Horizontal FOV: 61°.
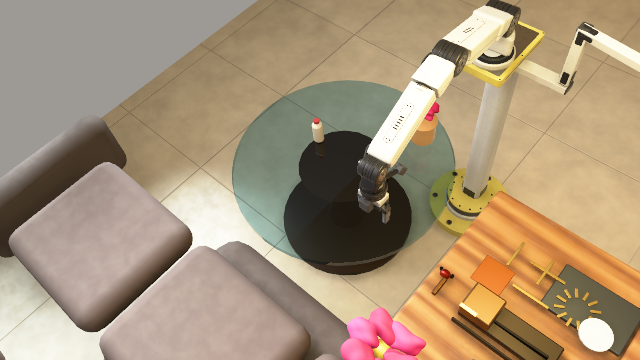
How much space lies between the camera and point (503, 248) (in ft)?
5.13

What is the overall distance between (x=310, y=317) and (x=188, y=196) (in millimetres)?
1131

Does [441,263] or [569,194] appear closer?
[441,263]

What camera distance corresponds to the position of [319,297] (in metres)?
2.36

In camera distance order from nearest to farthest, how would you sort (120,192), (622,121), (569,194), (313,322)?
(313,322)
(120,192)
(569,194)
(622,121)

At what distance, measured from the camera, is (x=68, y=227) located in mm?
2009

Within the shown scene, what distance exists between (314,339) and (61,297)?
876 millimetres

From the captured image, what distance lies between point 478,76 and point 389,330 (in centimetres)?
85.6

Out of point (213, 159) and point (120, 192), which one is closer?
point (120, 192)

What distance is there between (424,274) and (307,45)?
159.3 centimetres

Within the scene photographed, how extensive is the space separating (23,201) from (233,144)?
3.352 feet

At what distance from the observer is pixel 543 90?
2.89m

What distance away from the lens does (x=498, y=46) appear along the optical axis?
161.3cm

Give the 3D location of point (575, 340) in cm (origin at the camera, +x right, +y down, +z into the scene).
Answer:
(65.7, 41.3, 140.3)

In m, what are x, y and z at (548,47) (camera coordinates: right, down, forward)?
(1.285, -0.745, 3.066)

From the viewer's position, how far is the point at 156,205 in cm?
204.6

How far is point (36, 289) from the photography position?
2.51m

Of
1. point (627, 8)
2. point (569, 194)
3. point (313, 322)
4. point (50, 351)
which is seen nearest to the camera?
point (313, 322)

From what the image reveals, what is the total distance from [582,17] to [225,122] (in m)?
2.15

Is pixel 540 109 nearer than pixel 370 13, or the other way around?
pixel 540 109

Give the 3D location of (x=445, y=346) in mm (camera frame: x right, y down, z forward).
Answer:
(328, 435, 1425)

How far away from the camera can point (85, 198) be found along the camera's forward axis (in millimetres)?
2076

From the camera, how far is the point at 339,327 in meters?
1.85
